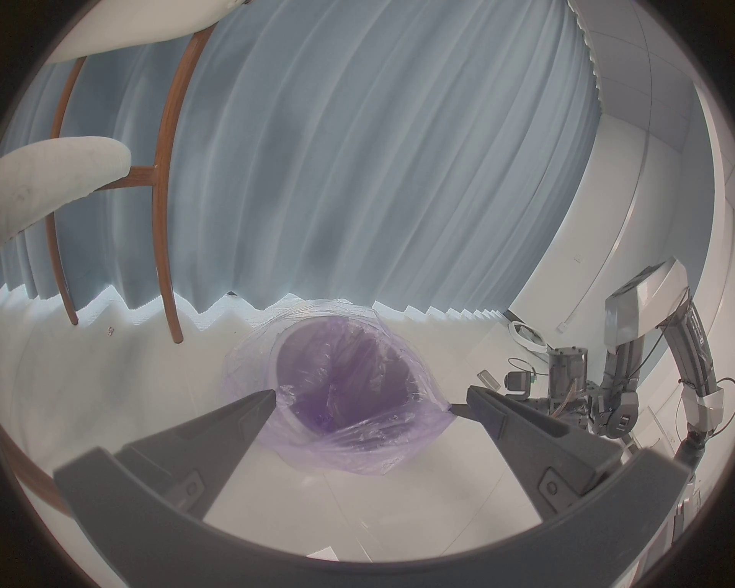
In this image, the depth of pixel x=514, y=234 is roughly 103 centimetres.
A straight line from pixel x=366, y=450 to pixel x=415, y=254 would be 72 centimetres long.
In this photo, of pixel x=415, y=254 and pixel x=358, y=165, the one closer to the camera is pixel x=358, y=165.
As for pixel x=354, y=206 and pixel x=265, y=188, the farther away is pixel x=354, y=206.
